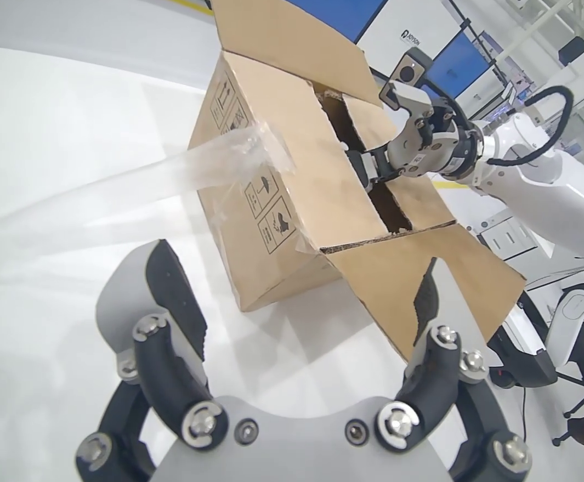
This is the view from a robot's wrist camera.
What's the depth to point [34, 277]? Maybe 23.0 cm.
At which pixel can you see an open-topped cardboard box, and how far away, in centimetres? [322, 170], 26.2 cm
